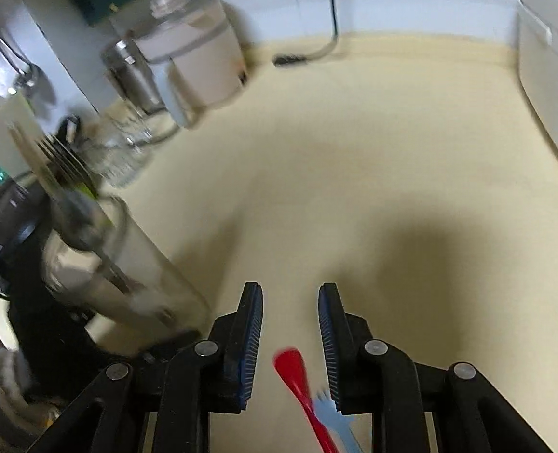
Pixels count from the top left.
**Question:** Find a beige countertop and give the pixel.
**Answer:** column 363, row 139

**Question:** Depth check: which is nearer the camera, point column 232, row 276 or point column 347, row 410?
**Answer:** point column 347, row 410

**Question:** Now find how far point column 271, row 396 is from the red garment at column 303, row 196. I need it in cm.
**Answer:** red garment not visible

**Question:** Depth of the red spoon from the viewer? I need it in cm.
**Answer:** 22.8 centimeters

